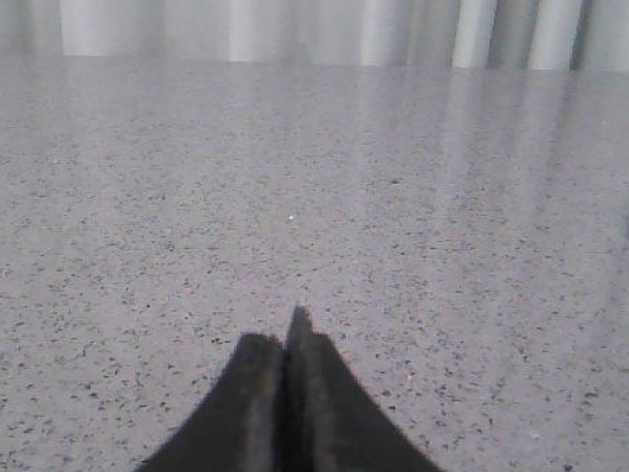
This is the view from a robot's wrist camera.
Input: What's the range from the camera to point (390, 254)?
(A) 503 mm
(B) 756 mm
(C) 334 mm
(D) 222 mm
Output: C
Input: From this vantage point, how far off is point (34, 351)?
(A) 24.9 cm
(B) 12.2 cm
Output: A
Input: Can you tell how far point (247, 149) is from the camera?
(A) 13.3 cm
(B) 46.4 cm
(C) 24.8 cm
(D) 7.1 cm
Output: B
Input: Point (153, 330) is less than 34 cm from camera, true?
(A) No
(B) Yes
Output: B
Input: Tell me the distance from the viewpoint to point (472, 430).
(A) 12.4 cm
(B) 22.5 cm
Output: B
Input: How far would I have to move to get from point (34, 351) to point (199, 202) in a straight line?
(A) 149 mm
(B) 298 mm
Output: A
